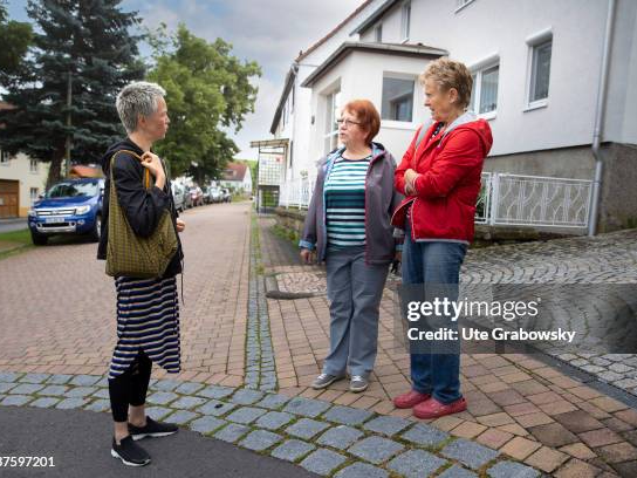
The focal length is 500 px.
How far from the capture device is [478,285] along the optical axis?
19.5ft

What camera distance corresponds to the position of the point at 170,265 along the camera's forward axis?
8.68 feet

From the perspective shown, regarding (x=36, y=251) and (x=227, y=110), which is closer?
(x=36, y=251)

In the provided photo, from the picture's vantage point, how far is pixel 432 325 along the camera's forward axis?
277 cm

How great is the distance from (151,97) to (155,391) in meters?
2.02

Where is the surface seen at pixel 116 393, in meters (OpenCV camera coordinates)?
(-1.04, 0.79, 2.61)

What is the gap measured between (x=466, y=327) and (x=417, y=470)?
8.10ft

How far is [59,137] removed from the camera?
19859 millimetres

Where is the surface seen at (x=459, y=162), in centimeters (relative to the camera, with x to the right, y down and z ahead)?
(72, -39, 257)

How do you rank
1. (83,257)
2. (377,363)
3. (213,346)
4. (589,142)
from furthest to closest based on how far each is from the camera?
(83,257) → (589,142) → (213,346) → (377,363)

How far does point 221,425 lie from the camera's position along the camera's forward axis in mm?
2954

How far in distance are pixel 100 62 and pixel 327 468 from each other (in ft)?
67.3

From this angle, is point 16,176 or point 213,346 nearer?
point 213,346

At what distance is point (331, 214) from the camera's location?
3302mm

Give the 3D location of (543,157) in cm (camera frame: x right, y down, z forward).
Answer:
(463, -167, 1025)

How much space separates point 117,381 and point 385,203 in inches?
71.7

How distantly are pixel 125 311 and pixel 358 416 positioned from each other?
1.44 meters

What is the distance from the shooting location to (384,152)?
320cm

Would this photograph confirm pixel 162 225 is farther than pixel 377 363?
No

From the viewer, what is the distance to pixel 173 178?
132 ft

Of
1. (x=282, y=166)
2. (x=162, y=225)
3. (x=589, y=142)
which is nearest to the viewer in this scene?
(x=162, y=225)

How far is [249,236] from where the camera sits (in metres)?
15.1

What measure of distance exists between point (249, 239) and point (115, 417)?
37.5 ft
